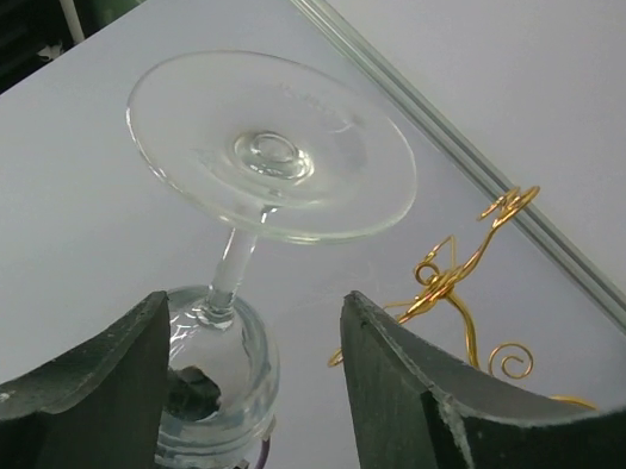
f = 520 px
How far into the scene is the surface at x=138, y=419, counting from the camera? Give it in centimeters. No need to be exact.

The depth is 11 centimeters.

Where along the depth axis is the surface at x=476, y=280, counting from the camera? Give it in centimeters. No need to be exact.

81 centimeters or so.

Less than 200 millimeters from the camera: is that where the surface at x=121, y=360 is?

yes

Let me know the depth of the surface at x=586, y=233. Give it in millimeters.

The camera is 795 millimeters from the surface at x=586, y=233.

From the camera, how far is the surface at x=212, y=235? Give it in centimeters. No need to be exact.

That's 75 centimeters.

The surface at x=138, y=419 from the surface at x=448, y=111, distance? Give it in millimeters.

They're about 805 millimeters apart.

